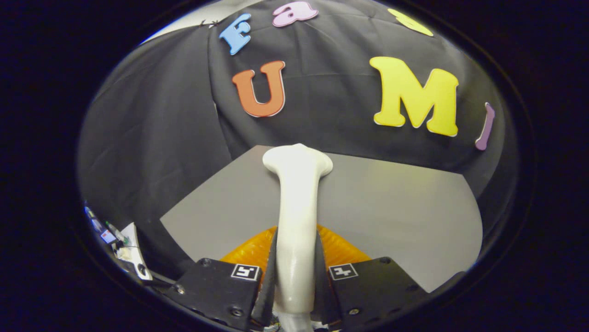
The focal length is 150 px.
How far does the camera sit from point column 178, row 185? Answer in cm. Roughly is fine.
55 cm

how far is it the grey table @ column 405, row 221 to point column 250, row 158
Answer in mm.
311 mm

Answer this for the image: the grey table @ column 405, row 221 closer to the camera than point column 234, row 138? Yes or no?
yes

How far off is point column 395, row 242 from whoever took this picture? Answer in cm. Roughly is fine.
12 cm

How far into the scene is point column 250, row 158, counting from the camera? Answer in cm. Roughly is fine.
31 cm

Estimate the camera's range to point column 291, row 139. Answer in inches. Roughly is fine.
26 in

